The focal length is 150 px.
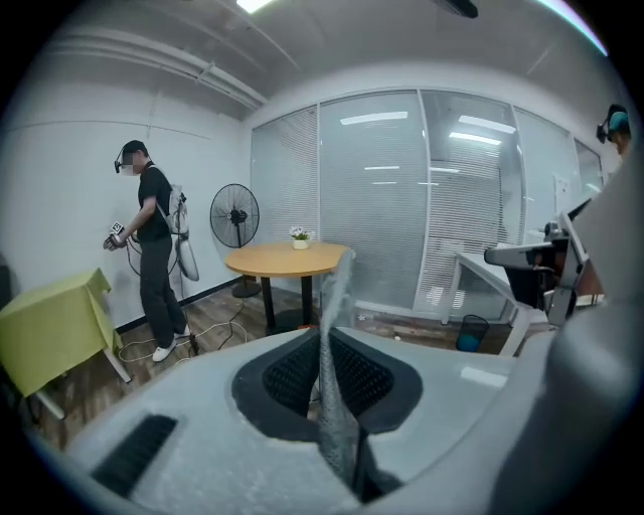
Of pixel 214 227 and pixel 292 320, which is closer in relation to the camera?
pixel 292 320

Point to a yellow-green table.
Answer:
[50, 327]

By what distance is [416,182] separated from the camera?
1.188 meters

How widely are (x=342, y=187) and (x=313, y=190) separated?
33.5 centimetres

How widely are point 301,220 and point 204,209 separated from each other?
48.78 inches

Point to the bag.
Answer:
(177, 213)

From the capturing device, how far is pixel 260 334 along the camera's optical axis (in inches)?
48.05

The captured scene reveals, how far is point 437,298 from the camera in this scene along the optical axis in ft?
4.247

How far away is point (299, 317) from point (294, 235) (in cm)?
83.3

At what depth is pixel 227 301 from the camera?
5.571 feet

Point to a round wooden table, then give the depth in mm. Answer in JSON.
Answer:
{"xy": [286, 261], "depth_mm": 896}

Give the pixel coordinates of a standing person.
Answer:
[153,263]

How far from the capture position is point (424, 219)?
1.229m

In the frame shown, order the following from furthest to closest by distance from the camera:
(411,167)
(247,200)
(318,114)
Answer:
(247,200) → (318,114) → (411,167)

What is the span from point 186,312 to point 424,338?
2489 millimetres

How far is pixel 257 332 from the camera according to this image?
1.245m

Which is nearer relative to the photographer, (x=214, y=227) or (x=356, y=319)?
(x=356, y=319)

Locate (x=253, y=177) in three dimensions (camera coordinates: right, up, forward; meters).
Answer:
(-0.998, 1.094, 1.944)

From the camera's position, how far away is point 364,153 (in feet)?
4.318

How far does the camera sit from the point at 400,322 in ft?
4.460

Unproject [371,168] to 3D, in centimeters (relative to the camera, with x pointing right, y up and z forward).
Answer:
(47.8, 82.5, 132.4)

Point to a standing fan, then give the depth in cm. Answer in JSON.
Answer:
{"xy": [232, 217], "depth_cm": 168.4}
